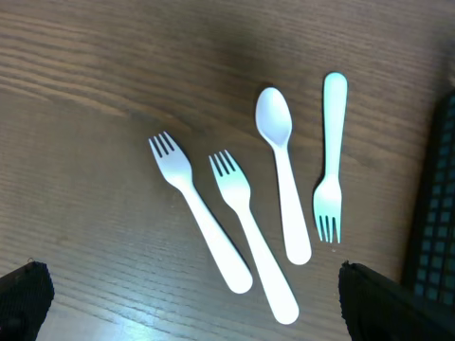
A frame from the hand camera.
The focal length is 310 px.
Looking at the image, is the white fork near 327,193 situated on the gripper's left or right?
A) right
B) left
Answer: A
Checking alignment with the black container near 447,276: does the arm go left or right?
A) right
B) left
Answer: A
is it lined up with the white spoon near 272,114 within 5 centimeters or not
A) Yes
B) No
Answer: B
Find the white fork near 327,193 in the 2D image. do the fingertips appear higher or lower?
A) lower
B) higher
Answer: A
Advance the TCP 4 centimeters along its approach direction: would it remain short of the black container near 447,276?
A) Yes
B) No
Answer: A
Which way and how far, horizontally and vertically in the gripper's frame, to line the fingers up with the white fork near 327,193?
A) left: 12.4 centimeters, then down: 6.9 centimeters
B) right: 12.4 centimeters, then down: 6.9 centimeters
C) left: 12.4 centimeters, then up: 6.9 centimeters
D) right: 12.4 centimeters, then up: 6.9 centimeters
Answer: B
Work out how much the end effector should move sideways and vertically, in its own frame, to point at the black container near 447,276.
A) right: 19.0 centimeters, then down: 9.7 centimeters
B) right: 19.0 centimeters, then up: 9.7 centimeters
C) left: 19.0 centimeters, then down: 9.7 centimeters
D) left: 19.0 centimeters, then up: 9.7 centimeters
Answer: A
